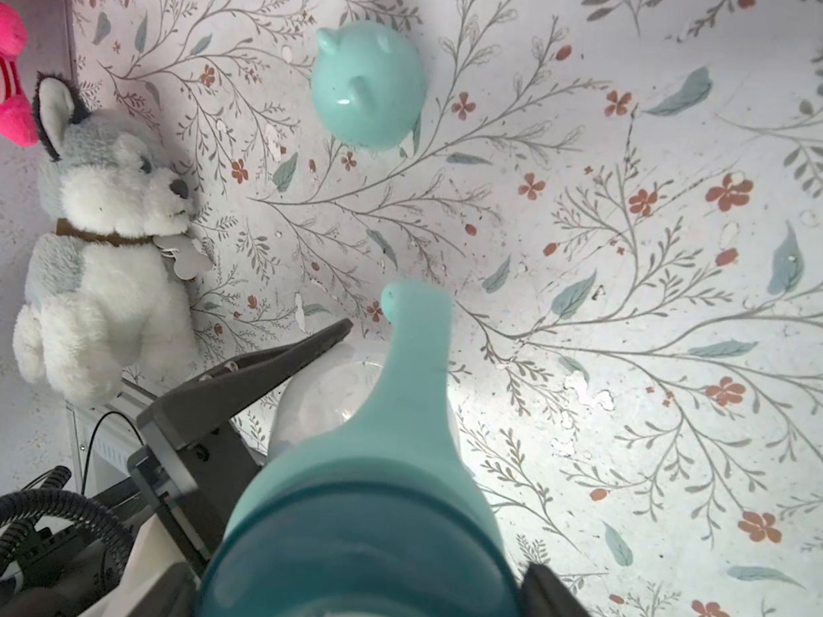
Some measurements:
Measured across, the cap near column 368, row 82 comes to 7.1 centimeters.
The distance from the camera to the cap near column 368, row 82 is 25.2 centimeters.
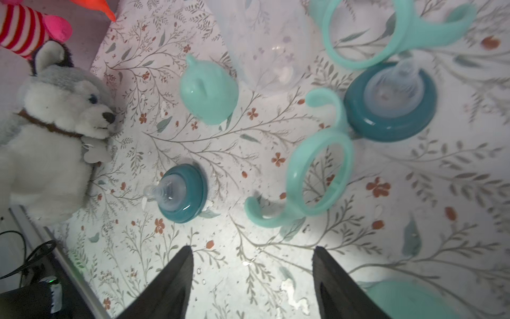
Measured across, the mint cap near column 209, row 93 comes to 6.9 centimeters.
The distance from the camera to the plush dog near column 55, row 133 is 25.9 centimeters.
